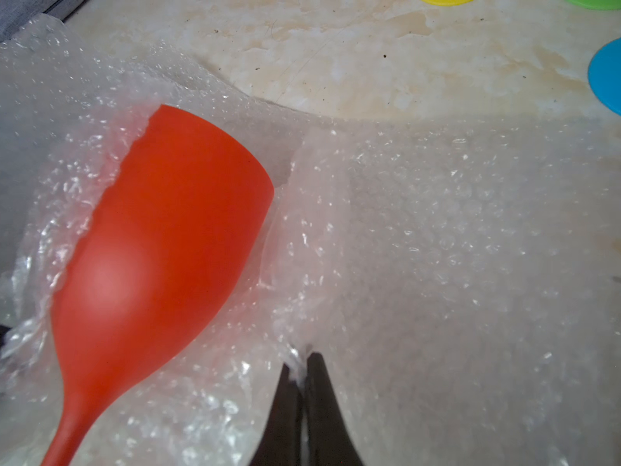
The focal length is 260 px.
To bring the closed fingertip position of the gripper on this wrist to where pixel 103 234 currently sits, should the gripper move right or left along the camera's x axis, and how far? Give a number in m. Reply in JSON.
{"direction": "left", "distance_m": 0.084}

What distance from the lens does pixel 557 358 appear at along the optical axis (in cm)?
15.4

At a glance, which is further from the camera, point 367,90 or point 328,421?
point 367,90

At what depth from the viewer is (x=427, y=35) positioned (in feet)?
0.776

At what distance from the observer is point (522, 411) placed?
0.149 meters

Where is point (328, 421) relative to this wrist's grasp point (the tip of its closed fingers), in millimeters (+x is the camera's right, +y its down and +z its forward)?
(7, -6, -30)

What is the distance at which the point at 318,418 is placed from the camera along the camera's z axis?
0.067m

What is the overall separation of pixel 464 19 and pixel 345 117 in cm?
13.9

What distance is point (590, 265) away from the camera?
16.6 centimetres

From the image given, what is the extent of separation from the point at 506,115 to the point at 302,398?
9.29 inches

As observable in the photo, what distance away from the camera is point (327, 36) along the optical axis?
252 millimetres

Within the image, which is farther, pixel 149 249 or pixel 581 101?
pixel 581 101

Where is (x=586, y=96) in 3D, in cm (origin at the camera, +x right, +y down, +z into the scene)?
(20.5, -9.5, 20.0)

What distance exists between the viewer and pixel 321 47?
25.0 centimetres

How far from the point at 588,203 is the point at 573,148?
0.130ft

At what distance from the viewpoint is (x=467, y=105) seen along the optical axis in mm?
211

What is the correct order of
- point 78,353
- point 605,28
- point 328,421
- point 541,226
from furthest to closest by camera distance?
point 605,28
point 541,226
point 78,353
point 328,421

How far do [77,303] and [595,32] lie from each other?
383 millimetres

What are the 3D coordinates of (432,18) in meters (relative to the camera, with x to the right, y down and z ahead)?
(0.111, -0.184, 0.241)

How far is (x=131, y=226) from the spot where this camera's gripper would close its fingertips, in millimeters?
90

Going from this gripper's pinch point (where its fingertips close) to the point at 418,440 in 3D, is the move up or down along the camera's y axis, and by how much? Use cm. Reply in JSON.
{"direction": "down", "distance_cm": 5.9}

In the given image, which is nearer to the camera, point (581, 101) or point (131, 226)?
point (131, 226)

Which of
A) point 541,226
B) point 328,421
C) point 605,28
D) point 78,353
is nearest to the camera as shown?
point 328,421

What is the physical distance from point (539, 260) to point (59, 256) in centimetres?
25.7

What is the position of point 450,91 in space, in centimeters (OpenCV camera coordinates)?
(11.4, -10.8, 21.6)

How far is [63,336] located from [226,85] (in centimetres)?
23.2

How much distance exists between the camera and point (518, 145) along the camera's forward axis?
0.195 metres
